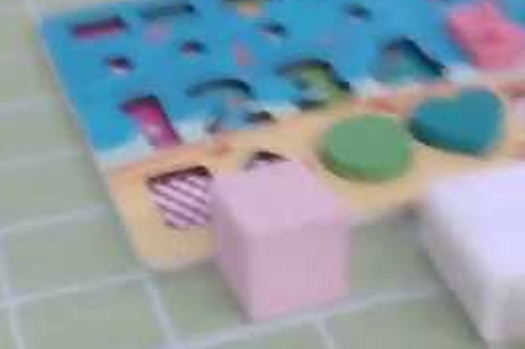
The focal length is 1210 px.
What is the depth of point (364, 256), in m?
0.42
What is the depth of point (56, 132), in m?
0.49
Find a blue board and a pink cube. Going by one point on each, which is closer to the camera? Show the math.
Blue board: at (170, 68), depth ≈ 51.7 cm
Pink cube: at (282, 228), depth ≈ 38.4 cm
Compare the depths: 38.4 < 51.7
Answer: pink cube
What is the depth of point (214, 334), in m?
0.40
